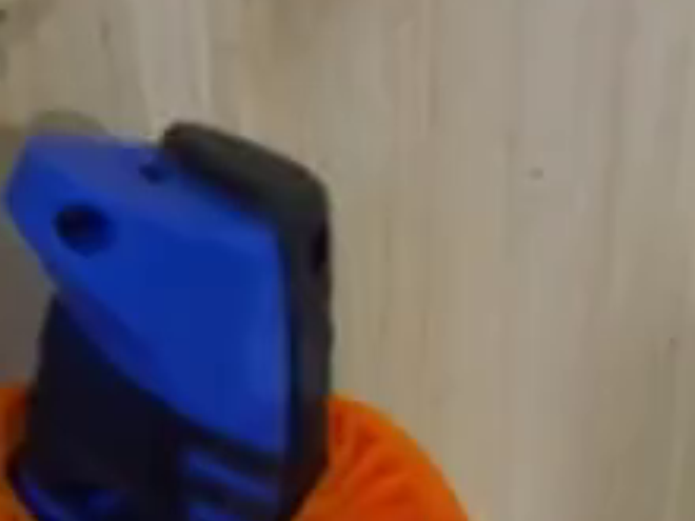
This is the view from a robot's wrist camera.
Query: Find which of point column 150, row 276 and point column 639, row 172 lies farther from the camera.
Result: point column 639, row 172
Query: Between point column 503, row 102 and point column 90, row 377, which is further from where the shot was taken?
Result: point column 503, row 102
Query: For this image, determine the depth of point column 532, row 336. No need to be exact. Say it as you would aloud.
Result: thirty-two centimetres
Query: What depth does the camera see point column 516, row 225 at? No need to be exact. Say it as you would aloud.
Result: thirty-one centimetres
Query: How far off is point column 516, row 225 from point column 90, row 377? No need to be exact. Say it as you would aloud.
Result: seventeen centimetres
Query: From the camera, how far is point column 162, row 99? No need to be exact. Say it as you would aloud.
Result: twenty-one centimetres
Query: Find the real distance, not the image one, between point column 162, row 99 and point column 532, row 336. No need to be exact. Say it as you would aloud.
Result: fifteen centimetres
